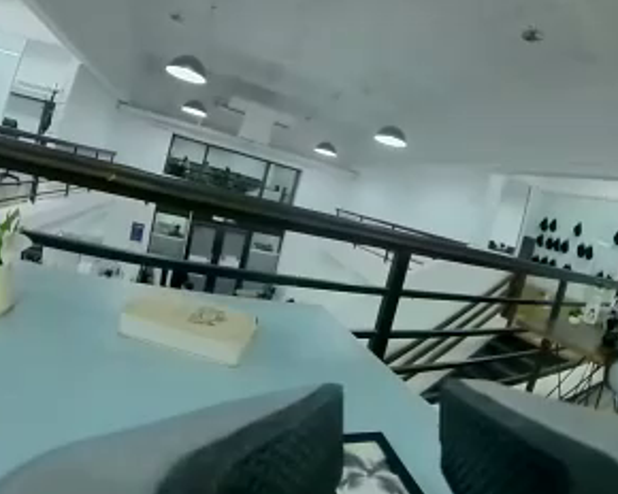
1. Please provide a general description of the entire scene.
The view shows a light blue tabletop on an upper level, with a flat beige object resting on it and gripper fingers in the foreground. Beyond the table, dark railings overlook a bright, white-walled interior with dome-shaped lamps overhead.
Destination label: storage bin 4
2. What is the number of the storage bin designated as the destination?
The designated destination is storage bin 4.
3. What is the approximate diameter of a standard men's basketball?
A standard men's basketball is approximately 24 centimetres in diameter.
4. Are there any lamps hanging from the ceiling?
Yes, there are.
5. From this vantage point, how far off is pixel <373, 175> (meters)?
6.58 m
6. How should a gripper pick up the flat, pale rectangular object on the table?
Gently, by its opposite long sides.
